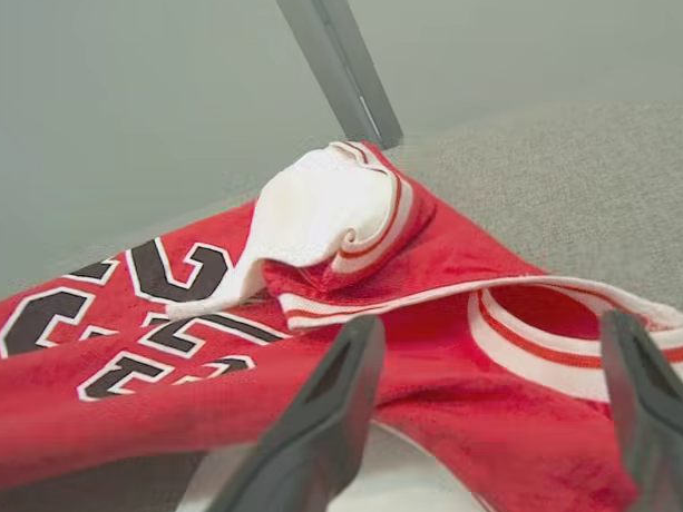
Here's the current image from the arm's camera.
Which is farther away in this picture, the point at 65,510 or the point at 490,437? the point at 65,510
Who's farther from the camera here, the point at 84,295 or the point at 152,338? the point at 84,295
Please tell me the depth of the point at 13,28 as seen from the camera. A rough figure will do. ~30 in
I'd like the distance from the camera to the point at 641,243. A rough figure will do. ~8 in
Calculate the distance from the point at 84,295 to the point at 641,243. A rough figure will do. ~10 in
